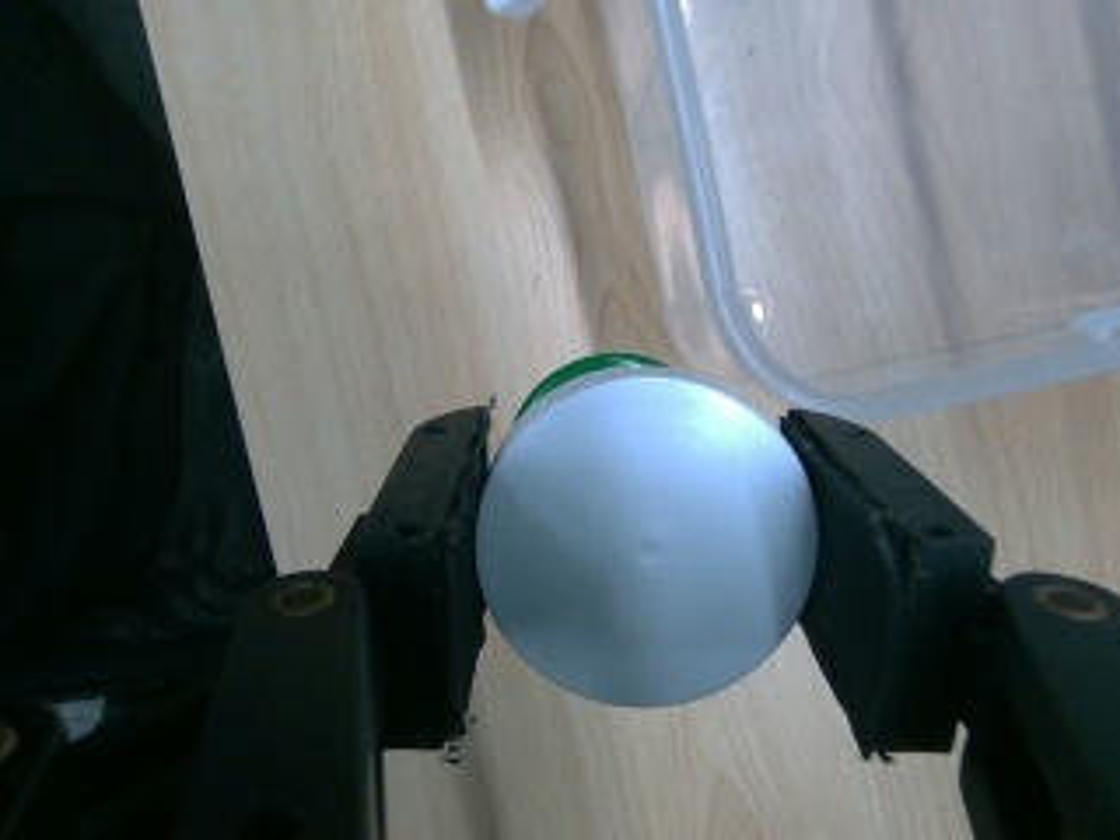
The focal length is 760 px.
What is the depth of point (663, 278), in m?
0.264
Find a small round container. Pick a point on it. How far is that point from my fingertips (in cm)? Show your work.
Where the fingertips would meet: pixel (629, 463), depth ~ 11.2 cm
Small round container: pixel (649, 516), depth ~ 8.5 cm
Forward = object depth - fingertip depth = 8.5 - 11.2 = -2.7 cm
Right of the fingertips ~ 0.0 cm
Down from the fingertips ~ 0.4 cm
Straight-line distance = sqrt(forward**2 + right**2 + down**2) = sqrt((-2.7)**2 + 0.0**2 + 0.4**2) = 2.7 cm
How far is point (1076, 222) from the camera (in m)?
0.267
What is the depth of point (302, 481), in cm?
26.3
